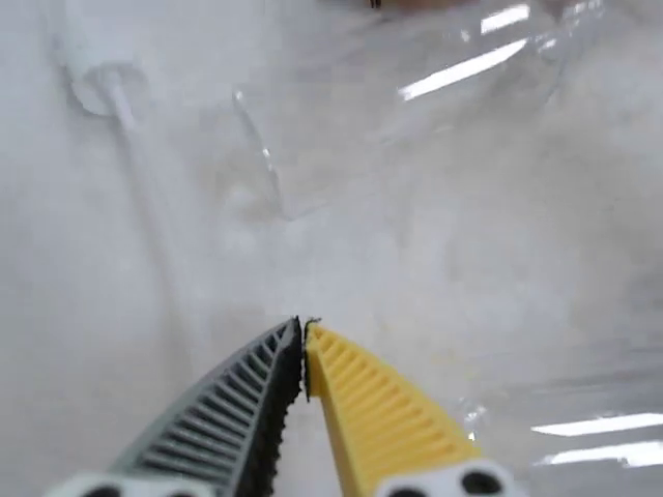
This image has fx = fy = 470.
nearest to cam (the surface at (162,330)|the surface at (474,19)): The surface at (162,330).
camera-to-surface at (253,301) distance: 153 mm.
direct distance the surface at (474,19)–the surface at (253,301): 128 mm.
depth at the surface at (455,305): 153 mm.
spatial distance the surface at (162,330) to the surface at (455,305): 94 mm.
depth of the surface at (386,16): 174 mm.
